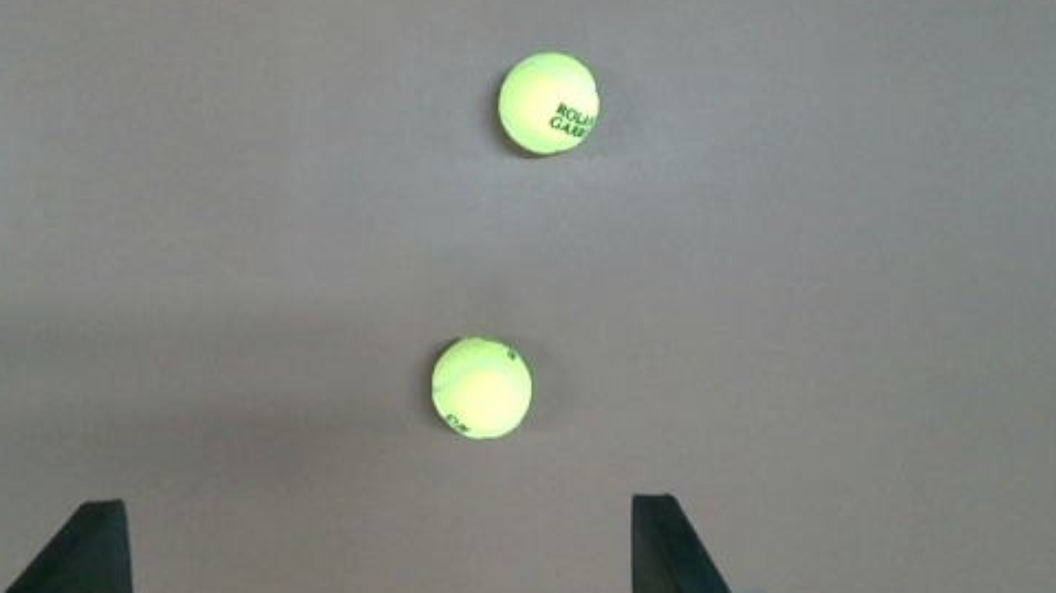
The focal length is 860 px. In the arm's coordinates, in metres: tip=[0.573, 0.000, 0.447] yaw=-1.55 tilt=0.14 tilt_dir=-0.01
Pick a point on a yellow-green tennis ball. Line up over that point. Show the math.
Yellow-green tennis ball: at (479, 375)
Going straight down, the gripper lands at: (415, 299)
Error right in the image ≈ 0.042 m
Error up in the image ≈ -0.046 m
Image right, in the arm's axes = (cos(yaw), sin(yaw)) = (cos(-1.55), sin(-1.55)) = (0.021, -1.000)
Image up, in the arm's axes = (-sin(yaw), cos(yaw)) = (1.000, 0.021)
Move = error right · image right + error up · image up = 0.042 · (0.021, -1.000) + (-0.046) · (1.000, 0.021) = (-0.045, -0.043) m
Goal = tip + move = (0.573, 0.000) + (-0.045, -0.043) = (0.528, -0.043) m
Length of the move = √((-0.045)² + (-0.043)²) = 0.062 m
Lined up to begin with (within 0.02 m)? 0.062 ≥ 0.02, so no
